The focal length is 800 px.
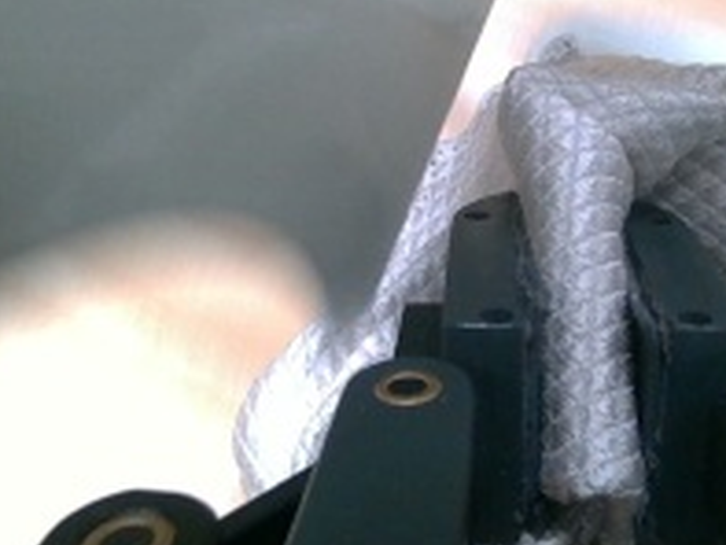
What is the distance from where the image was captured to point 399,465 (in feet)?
0.203

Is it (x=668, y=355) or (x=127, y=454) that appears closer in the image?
(x=668, y=355)

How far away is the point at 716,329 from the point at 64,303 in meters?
0.100

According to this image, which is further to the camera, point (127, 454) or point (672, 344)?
point (127, 454)

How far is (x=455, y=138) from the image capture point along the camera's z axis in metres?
0.114

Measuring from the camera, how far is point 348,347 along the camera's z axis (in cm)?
10.0

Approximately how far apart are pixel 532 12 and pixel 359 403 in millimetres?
88

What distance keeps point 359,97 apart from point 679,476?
8.3 cm

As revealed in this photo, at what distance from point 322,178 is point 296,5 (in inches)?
1.35

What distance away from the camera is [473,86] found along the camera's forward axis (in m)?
0.128

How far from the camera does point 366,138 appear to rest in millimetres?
131

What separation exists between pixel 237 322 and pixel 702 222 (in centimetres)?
6.9

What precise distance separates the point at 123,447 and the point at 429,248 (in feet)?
0.179

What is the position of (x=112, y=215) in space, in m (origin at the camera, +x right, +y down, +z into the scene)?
(-0.039, -0.009, 0.137)

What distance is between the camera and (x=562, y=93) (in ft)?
0.337

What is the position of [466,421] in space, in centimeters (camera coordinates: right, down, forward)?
(0.9, 1.2, 6.6)

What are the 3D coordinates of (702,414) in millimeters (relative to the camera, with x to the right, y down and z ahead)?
(32, 14, 72)

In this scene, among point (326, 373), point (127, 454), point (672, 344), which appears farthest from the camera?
point (127, 454)

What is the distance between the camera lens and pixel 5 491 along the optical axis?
12.5 cm

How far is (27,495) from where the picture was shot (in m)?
0.124

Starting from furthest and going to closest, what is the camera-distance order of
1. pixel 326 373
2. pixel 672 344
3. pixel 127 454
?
1. pixel 127 454
2. pixel 326 373
3. pixel 672 344

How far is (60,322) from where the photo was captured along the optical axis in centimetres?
13.2

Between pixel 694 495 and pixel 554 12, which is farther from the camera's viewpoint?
pixel 554 12
